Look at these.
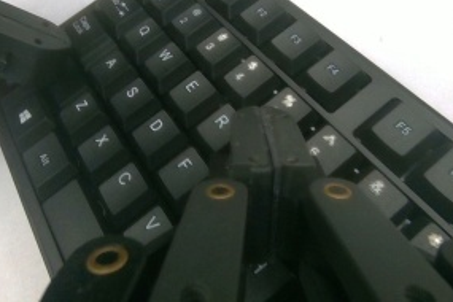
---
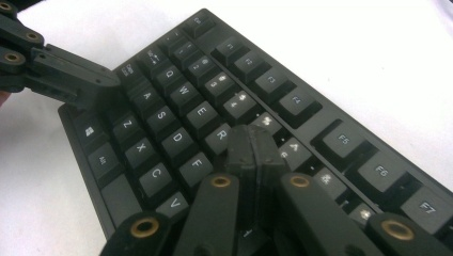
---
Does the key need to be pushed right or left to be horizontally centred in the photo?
Right.
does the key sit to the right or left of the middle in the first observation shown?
Left.
